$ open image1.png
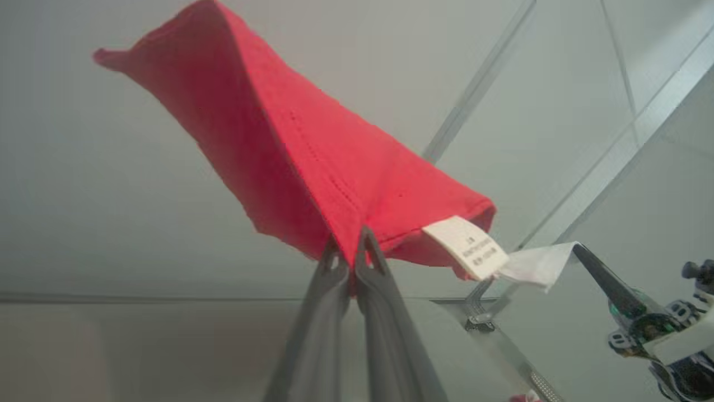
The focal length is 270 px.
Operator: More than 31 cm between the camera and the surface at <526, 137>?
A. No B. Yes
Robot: B
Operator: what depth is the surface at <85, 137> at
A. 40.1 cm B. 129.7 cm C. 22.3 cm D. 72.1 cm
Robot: A
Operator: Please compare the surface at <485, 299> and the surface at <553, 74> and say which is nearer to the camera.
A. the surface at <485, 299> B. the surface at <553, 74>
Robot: B
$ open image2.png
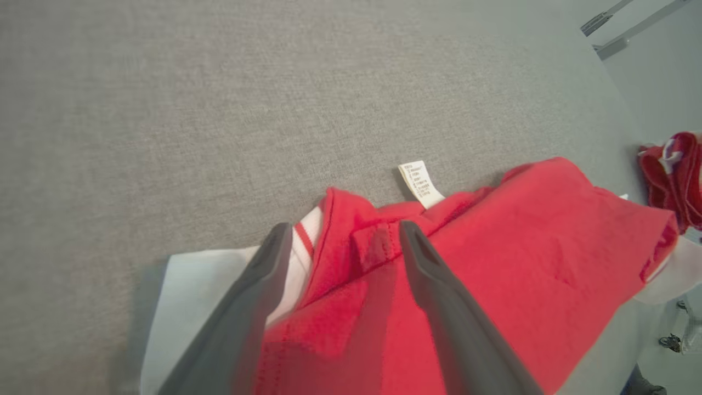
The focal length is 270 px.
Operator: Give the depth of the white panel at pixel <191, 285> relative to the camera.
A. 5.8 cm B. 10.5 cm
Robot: B
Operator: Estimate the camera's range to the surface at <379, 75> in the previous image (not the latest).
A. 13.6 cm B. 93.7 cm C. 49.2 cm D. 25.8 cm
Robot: C
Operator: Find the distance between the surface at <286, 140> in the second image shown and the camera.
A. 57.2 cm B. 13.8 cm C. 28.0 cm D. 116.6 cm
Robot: B
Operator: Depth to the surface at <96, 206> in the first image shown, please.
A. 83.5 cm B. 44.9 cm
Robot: B
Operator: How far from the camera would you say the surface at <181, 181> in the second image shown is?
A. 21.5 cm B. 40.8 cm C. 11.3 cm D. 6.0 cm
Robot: C
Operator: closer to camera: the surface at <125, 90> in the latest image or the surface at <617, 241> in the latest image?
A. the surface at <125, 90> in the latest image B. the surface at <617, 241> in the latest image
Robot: A
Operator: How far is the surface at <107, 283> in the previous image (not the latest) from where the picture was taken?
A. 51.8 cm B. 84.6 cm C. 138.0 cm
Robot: A
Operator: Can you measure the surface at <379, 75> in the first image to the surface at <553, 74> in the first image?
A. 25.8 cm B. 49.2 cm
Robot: B
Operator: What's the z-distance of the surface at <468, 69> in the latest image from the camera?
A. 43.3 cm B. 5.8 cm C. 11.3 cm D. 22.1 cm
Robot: D
